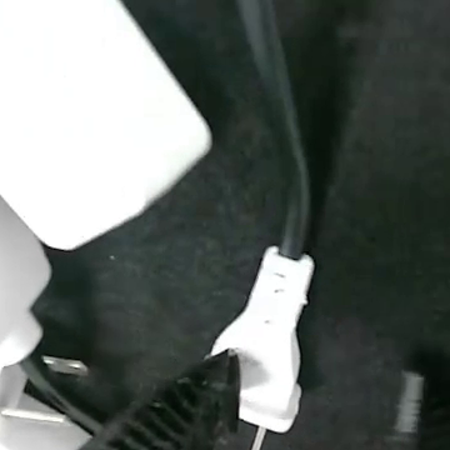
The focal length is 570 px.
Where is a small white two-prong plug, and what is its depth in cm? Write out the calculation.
Pixel: (269, 354)
Edge pixels: (214, 347), (299, 355)
Span in the image = sqrt((299 - 214)^2 + (355 - 347)^2) = 85 px
Physical span ≈ 1.8 cm
Depth = focal length * physical span / span in the image = 570 * 1.8 / 85 = 12.1 cm
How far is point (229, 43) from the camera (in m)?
0.09
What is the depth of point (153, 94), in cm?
7.4
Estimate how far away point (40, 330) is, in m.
0.11
